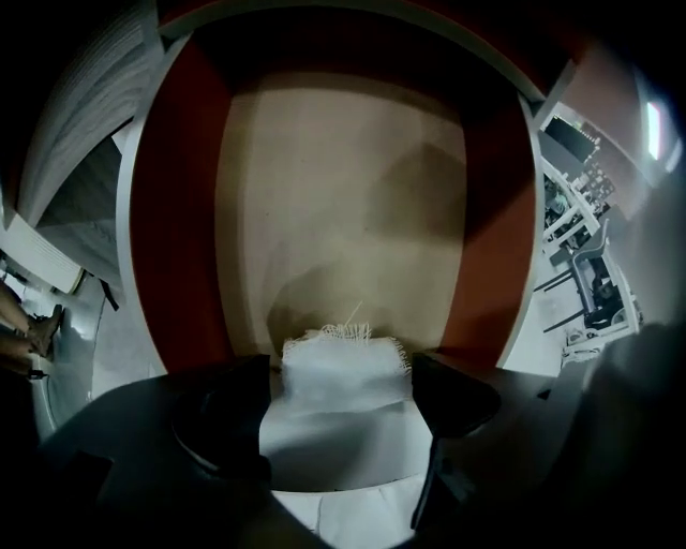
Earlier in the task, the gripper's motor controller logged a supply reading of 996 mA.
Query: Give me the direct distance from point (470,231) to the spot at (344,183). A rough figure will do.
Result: roughly 9 centimeters
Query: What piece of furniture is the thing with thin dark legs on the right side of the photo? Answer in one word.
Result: Chair
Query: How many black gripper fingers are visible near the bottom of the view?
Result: Two fingers
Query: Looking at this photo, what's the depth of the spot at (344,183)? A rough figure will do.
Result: roughly 9 centimeters
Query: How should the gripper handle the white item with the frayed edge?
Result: Hold it with a light pinch and avoid snagging its loose threads.
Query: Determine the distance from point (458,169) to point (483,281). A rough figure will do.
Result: roughly 8 centimeters
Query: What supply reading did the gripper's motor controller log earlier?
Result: The motor controller logged a supply reading of 996 mA.
